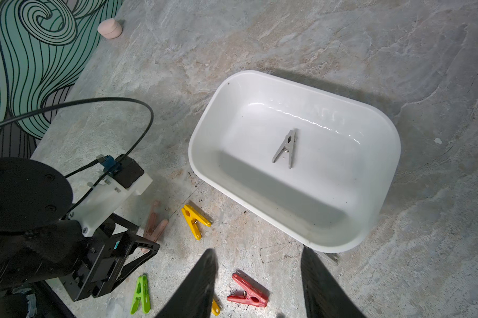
### Cropping slivers off the image's upper edge, which object is lost sooner, the yellow clothespin near (192, 215) or the red clothespin near (254, 297)?
A. the red clothespin
B. the yellow clothespin
B.

### If the wrist camera were aimed at the lime-green clothespin near (141, 296), which way should it pan to aim at the red clothespin near (254, 297), right or left?
A. right
B. left
A.

### If you cropped inward from the left edge of this photo, which would be cut off first, the lime-green clothespin near (141, 296) or the red clothespin near (254, 297)?
A. the lime-green clothespin
B. the red clothespin
A.

### If the photo is trimmed a little at a time from the top, which of the lime-green clothespin near (141, 296) or the yellow clothespin near (192, 215) gets cut off first?
A. the yellow clothespin
B. the lime-green clothespin
A.

